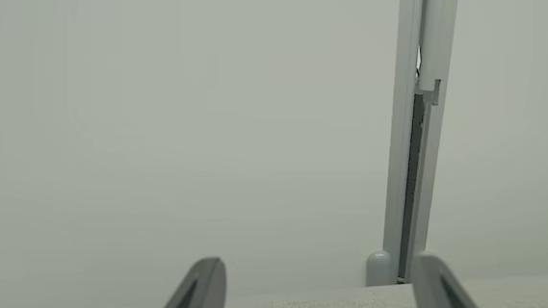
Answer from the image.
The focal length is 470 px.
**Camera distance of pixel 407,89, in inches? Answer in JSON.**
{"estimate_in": 26.5}

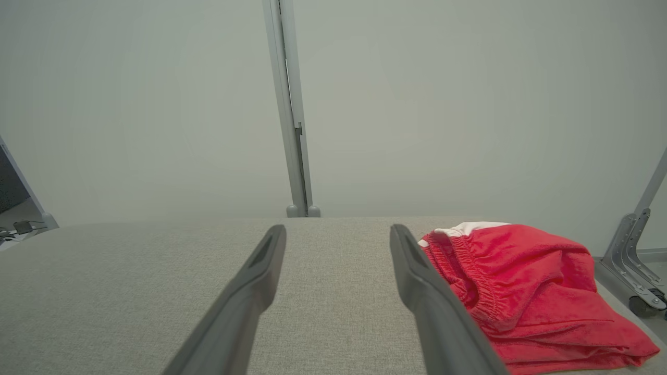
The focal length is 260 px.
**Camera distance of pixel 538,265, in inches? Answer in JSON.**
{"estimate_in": 9.5}

